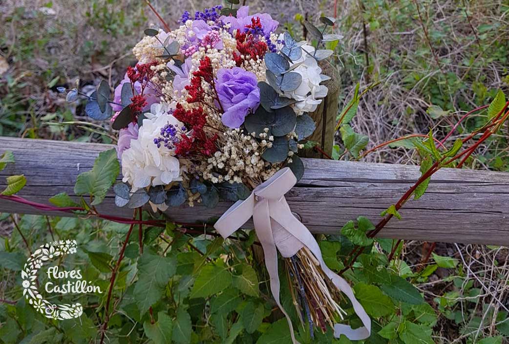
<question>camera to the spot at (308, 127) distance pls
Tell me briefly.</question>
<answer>Around 732 millimetres.</answer>
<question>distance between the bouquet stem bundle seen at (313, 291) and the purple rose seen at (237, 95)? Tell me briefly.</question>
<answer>Straight line: 268 millimetres.</answer>
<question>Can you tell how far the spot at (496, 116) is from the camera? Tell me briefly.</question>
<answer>Approximately 704 millimetres.</answer>
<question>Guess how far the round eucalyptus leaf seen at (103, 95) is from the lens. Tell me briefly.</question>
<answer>Around 756 millimetres.</answer>
